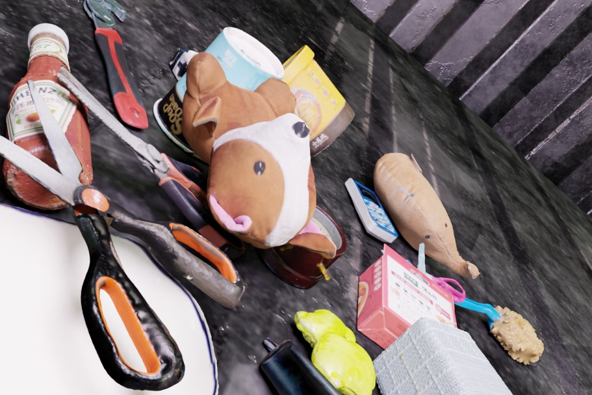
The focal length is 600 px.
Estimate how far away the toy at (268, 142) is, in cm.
53.6
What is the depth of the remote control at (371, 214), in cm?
83.9
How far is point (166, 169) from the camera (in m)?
0.504
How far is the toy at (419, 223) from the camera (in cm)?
87.1
